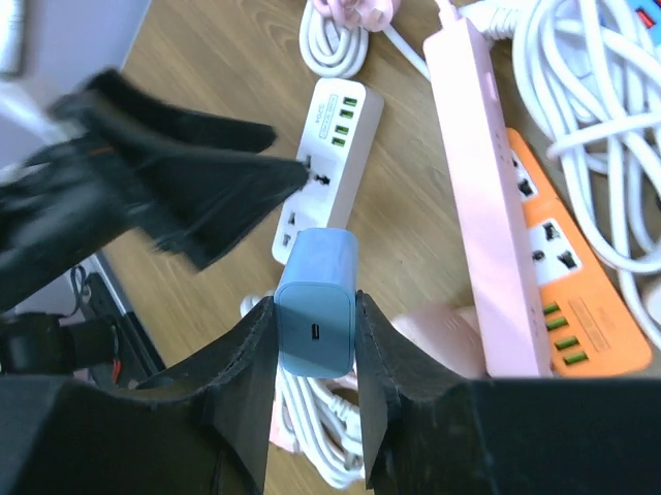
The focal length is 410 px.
Would you say the light blue plug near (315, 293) is narrower than 1.3 centimeters?
A: No B: Yes

A

Going from the white power strip near (343, 119) to the light blue plug near (315, 293), what are the camera-frame left/right, up/down and forward/back distances?
A: 1.4 centimeters to the left, then 11.5 centimeters down, then 18.1 centimeters back B: 1.4 centimeters to the left, then 11.5 centimeters up, then 18.1 centimeters back

A

